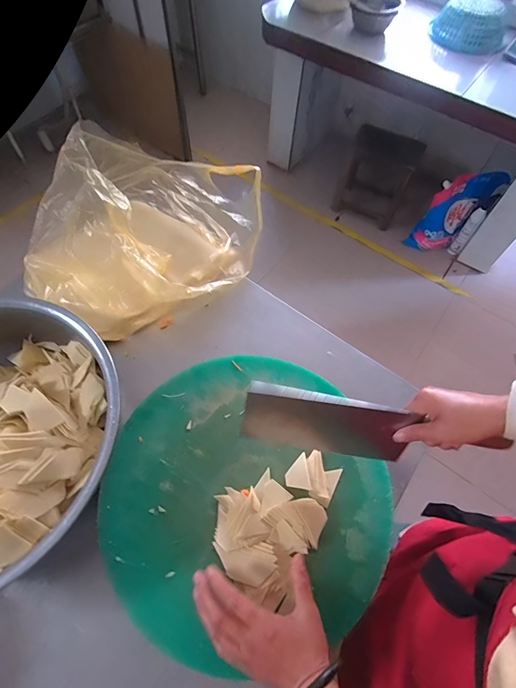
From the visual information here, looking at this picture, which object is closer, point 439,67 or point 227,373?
point 227,373

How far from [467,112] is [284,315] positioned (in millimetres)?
1170

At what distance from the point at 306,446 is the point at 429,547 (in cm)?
29.1

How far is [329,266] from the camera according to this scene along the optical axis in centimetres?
180.1

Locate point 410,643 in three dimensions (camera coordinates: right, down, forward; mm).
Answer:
(194, 381, 436)

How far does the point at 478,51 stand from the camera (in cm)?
144.4

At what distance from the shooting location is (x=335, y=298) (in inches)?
71.61

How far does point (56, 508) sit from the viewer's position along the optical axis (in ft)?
1.43

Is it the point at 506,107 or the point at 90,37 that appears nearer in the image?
the point at 506,107

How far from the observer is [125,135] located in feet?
7.13

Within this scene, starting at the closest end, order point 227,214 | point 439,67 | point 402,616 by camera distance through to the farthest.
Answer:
point 402,616 → point 227,214 → point 439,67

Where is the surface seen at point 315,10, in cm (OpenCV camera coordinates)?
(25.2, -145.9, 149.7)

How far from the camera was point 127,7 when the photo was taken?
1602 millimetres

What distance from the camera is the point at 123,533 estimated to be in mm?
457

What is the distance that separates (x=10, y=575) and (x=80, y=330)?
29.7 cm

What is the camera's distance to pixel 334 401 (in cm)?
42.7

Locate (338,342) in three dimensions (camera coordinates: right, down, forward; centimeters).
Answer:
(15.3, -0.3, 64.8)

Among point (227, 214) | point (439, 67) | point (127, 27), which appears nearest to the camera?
point (227, 214)

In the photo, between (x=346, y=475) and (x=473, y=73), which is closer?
(x=346, y=475)

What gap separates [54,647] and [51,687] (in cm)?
3.7

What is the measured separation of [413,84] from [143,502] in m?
1.55

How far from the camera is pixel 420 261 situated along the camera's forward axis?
1.97 metres

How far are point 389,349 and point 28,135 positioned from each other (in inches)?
92.25
